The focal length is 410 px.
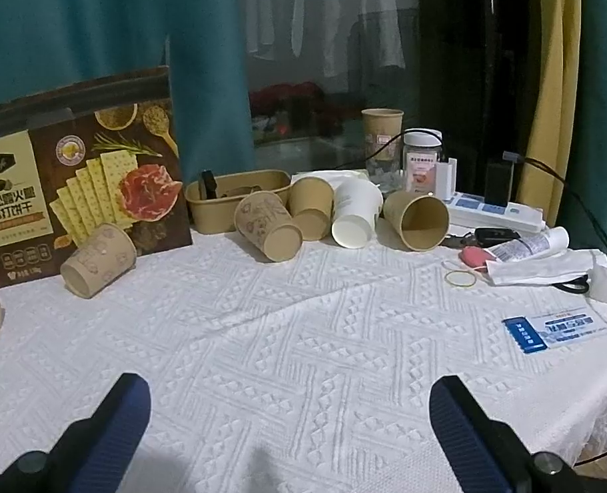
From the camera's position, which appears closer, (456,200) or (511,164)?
(511,164)

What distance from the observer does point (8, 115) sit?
41.5 centimetres

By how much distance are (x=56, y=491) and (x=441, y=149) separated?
697 mm

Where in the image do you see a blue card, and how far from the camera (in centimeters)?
(552,335), 35.4 centimeters

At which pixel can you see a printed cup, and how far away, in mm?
(268, 227), 504 mm

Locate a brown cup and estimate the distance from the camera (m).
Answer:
(416, 222), 0.547 m

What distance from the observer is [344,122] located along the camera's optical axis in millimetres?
1208

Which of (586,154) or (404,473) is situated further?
(586,154)

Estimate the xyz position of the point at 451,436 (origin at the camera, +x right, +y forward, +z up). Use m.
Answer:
(0.040, 0.096, -0.050)

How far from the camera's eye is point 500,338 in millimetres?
362

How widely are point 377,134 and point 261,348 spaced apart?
46.6 centimetres

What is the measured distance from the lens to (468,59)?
106.0 centimetres

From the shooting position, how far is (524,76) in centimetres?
90.8

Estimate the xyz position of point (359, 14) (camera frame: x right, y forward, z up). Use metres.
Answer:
(0.202, 1.261, 0.816)

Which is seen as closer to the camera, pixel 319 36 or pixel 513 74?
pixel 513 74

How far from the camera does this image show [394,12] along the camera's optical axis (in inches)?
48.91

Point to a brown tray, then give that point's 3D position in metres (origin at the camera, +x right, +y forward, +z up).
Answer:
[214,216], at (-0.132, 0.603, 0.046)

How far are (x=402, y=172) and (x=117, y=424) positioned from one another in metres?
0.679

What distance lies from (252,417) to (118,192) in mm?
370

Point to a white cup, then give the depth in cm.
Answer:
[356,214], 52.9 cm

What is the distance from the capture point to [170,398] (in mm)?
320

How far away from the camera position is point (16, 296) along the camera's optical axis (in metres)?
0.471
